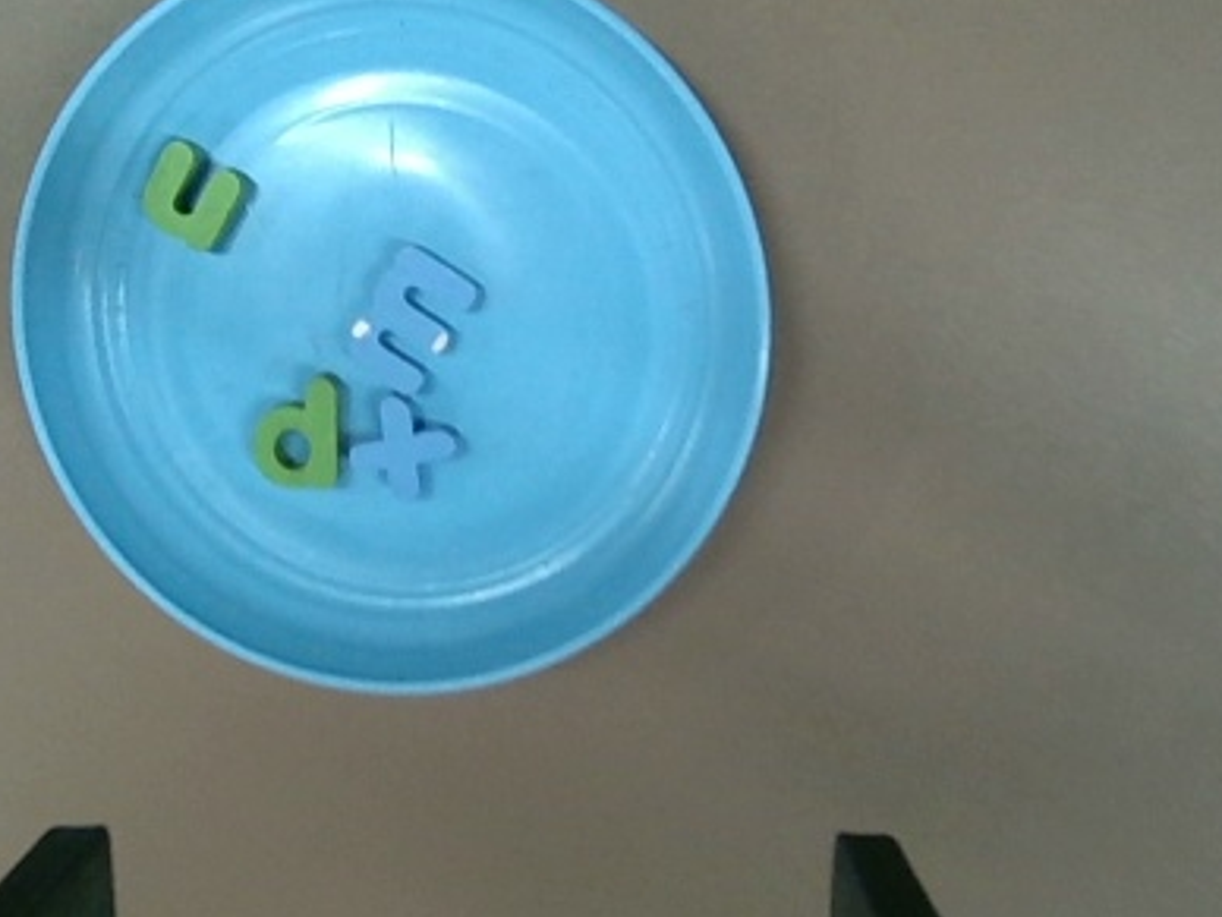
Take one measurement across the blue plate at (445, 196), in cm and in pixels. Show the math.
Real size ≈ 19.7 cm
Opposite edges: (14, 311), (766, 311)
Apparent size = 766 - 14 = 752 px
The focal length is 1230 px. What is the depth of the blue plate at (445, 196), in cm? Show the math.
Distance from the camera = focal length * real size / apparent size = 1230 * 19.7 / 752 = 32.2 cm
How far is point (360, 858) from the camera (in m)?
0.39
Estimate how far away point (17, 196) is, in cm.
34.1
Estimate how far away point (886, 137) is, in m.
0.33
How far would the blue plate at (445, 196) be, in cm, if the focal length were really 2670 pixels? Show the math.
Distance from the camera = focal length * real size / apparent size = 2670 * 19.7 / 752 = 69.9 cm
